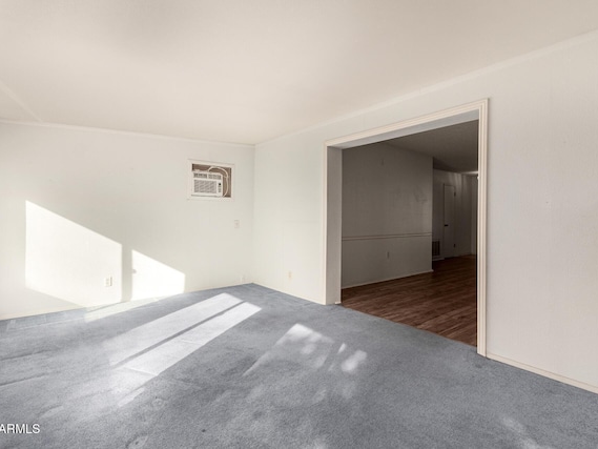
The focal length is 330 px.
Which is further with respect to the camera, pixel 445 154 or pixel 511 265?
pixel 445 154

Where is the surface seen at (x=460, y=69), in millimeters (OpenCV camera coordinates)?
(1345, -1282, 2699)

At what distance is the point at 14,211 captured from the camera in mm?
3915

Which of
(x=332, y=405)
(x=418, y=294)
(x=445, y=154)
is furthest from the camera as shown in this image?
(x=445, y=154)

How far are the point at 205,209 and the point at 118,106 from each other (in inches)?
80.2

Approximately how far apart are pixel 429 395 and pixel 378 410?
41cm

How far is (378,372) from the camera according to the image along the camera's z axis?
246 centimetres

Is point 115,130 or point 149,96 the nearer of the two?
point 149,96

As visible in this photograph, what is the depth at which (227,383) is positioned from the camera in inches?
90.7

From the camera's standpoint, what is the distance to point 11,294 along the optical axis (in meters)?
3.90

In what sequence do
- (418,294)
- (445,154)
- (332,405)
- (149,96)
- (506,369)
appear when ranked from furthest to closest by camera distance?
1. (445,154)
2. (418,294)
3. (149,96)
4. (506,369)
5. (332,405)

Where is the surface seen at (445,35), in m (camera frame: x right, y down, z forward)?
(0.97, -1.25, 2.16)

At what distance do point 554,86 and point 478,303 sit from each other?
1.75m

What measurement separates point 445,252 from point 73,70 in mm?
8886

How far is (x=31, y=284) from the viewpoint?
4.00m

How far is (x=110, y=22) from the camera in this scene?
6.55 ft

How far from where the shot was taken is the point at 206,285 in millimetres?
5267

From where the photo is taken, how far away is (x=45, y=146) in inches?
161

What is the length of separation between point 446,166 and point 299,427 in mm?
7807

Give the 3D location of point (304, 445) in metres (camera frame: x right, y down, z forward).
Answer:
(0.03, 1.13, 1.67)

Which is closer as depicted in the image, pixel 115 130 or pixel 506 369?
pixel 506 369

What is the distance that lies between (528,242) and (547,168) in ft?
1.83

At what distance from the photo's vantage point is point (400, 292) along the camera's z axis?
16.7ft
